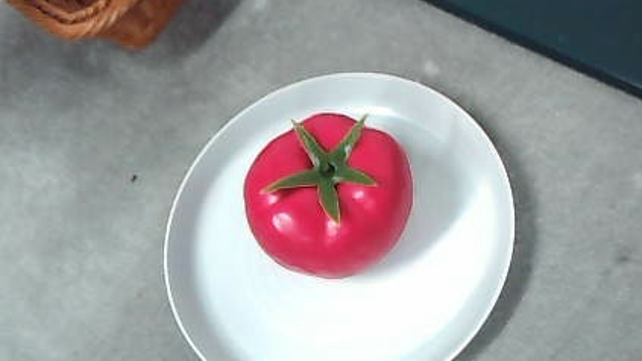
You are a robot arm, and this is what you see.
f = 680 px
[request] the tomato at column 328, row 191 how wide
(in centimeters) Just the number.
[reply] 7.9
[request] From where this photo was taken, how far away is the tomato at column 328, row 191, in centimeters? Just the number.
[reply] 30.7
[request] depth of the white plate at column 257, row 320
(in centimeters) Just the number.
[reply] 36.6
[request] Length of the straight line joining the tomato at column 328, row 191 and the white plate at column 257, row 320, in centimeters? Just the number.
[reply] 9.3
